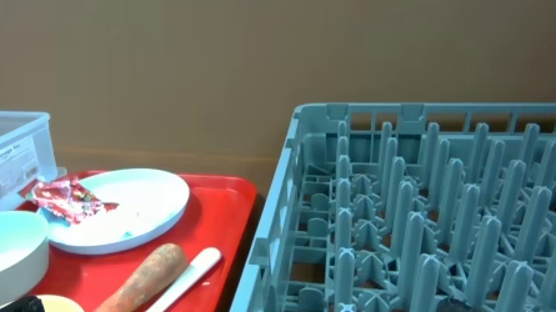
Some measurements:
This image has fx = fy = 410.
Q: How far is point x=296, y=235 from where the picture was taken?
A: 42.2 cm
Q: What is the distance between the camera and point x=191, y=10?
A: 58.0 cm
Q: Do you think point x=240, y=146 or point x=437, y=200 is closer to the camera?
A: Point x=437, y=200
